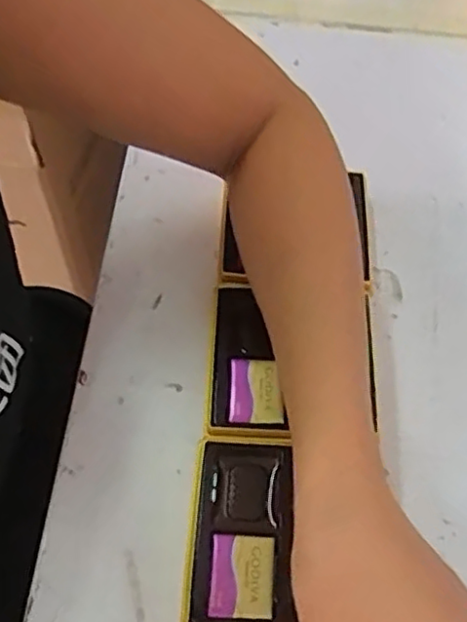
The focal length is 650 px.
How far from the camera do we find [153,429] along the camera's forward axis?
383 millimetres

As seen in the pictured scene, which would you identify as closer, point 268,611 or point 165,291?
point 268,611

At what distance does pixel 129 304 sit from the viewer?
0.433 m

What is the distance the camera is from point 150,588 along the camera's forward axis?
33.2 cm

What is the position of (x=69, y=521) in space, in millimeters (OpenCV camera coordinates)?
(-88, 114, 353)

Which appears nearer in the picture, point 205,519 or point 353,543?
point 353,543

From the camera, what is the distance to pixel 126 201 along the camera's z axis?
47.9cm

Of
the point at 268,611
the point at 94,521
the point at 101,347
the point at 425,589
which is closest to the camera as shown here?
the point at 425,589

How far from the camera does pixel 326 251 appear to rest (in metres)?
0.310

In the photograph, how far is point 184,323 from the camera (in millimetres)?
429

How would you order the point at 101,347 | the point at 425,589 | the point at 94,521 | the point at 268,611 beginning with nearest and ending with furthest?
the point at 425,589, the point at 268,611, the point at 94,521, the point at 101,347

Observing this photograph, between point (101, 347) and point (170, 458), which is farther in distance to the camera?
point (101, 347)

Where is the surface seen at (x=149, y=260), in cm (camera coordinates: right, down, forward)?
(-5.7, -3.4, 45.3)

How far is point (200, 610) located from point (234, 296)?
0.180m

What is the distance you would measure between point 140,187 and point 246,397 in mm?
199

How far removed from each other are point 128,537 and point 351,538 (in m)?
0.142

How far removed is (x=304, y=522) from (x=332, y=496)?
1.8 cm

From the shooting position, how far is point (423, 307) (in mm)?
429

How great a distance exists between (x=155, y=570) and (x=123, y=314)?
164mm

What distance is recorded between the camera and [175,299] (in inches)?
17.23

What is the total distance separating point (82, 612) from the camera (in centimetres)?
32.8

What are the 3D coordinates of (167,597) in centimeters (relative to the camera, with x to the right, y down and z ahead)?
(-3.4, 14.6, 32.9)

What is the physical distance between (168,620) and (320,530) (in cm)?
11.3
